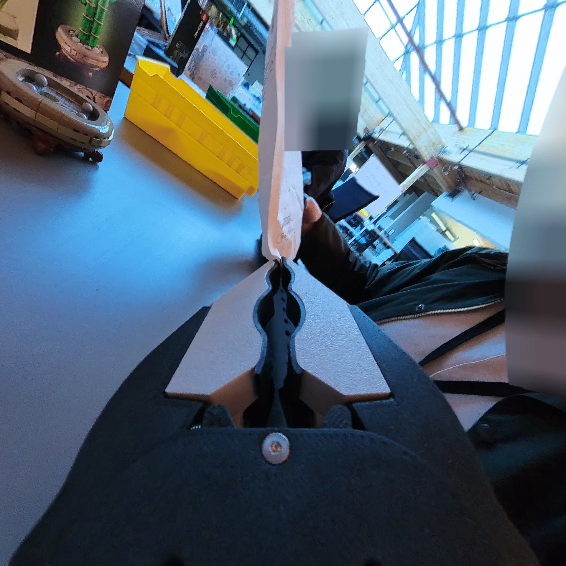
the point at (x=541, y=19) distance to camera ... 352.5 centimeters
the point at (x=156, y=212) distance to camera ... 32.2 centimeters
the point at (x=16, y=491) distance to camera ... 10.8 centimeters
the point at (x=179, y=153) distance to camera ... 50.6 centimeters
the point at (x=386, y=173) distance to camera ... 366.9 centimeters
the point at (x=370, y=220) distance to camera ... 446.2 centimeters
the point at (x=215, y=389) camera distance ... 6.5 centimeters
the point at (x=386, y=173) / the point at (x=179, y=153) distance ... 391.1 centimeters
